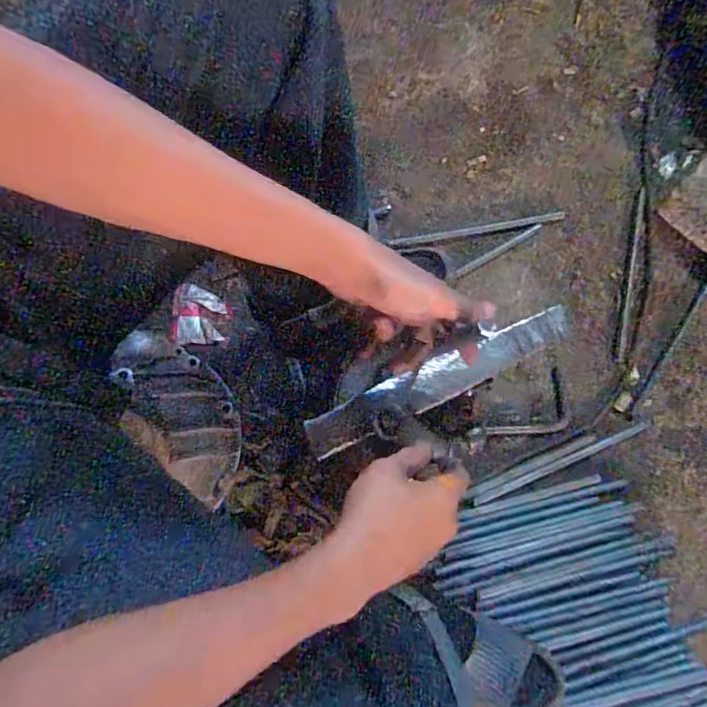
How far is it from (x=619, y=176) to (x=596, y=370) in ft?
1.283

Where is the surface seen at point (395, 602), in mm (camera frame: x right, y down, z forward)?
(53, 315, 635)

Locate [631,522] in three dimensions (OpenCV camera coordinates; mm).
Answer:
(458, 278, 813)

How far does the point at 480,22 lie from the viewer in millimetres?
993

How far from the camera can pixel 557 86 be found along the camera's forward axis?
3.248 ft

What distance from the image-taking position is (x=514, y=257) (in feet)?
2.977

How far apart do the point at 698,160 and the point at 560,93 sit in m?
0.292

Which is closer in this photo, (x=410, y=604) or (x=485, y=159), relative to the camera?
(x=410, y=604)

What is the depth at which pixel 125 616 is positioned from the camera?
11.90 inches

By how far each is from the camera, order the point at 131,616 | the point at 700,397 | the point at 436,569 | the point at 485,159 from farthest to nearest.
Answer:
the point at 485,159
the point at 700,397
the point at 436,569
the point at 131,616

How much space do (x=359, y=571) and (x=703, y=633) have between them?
0.724 m

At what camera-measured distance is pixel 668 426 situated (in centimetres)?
84.9

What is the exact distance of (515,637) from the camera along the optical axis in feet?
2.377

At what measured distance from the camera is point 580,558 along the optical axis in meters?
0.792

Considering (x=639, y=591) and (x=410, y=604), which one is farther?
(x=639, y=591)

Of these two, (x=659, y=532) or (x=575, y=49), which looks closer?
(x=659, y=532)

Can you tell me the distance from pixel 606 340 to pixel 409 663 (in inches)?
24.78

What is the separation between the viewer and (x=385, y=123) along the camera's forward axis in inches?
37.62

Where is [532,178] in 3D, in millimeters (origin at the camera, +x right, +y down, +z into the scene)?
(348, -340, 954)

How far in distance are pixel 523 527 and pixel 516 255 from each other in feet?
1.558

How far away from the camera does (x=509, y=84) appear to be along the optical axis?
3.241 feet

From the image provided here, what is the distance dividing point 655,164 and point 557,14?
0.379 meters

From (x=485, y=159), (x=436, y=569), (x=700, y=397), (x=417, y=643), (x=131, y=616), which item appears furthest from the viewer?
(x=485, y=159)
